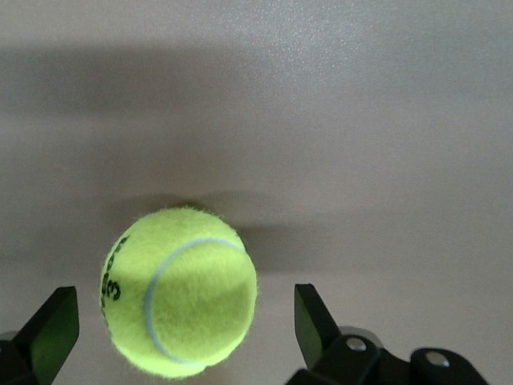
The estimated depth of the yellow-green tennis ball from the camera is 0.138 m.
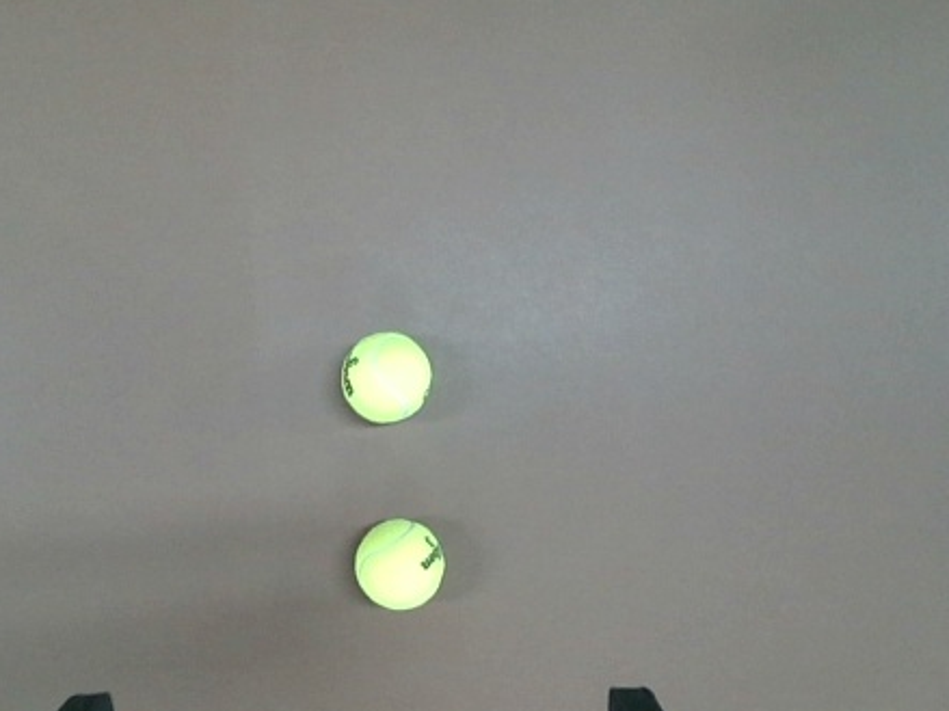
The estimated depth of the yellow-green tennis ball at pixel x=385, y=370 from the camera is 0.608 m.
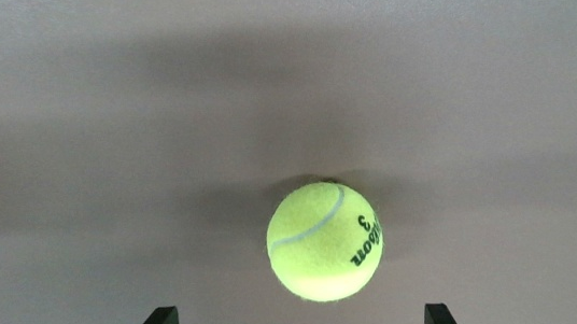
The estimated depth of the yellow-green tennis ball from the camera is 0.221 m.
